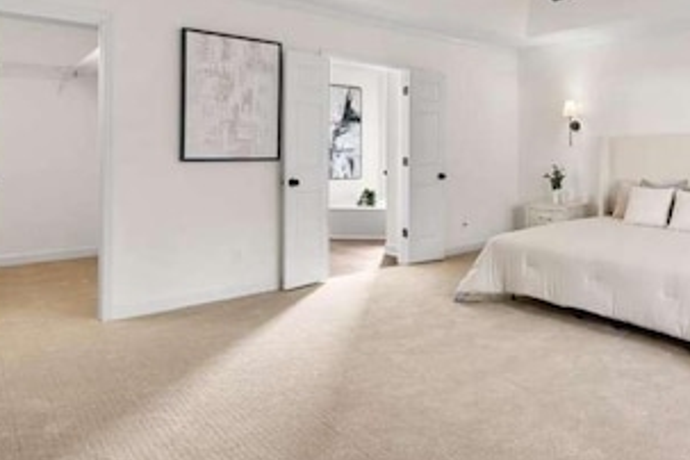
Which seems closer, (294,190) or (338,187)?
(294,190)

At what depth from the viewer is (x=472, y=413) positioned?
2.71 metres

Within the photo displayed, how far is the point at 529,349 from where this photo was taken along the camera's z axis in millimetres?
3411

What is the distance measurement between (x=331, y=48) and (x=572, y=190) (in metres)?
3.21

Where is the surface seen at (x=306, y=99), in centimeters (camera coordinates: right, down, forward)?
(-30, -119, 511)

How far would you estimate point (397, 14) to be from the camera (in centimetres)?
520

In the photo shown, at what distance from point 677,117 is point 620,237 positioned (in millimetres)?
1918

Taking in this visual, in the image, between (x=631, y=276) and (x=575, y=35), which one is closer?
(x=631, y=276)

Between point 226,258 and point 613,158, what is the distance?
3.94m

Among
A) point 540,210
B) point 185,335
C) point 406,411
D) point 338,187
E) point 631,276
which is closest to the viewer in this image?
point 406,411

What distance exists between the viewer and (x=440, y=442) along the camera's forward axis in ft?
8.14

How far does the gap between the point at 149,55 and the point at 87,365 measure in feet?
7.17

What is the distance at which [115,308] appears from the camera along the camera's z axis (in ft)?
15.0

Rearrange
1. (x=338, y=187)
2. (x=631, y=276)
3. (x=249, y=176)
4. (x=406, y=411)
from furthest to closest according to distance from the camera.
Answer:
(x=338, y=187) → (x=249, y=176) → (x=631, y=276) → (x=406, y=411)

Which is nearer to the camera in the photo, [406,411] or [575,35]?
[406,411]

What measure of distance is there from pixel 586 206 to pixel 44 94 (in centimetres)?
650

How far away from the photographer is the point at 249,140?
4942 mm

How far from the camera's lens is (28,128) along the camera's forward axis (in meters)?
7.46

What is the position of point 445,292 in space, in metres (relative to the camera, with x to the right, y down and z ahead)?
(0.90, 0.52, 4.86)

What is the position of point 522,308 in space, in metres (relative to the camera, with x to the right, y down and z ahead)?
(1.39, 0.60, 4.26)

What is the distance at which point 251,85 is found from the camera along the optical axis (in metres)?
4.88

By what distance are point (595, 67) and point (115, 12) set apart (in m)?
4.64

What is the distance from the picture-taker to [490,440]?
2450 mm
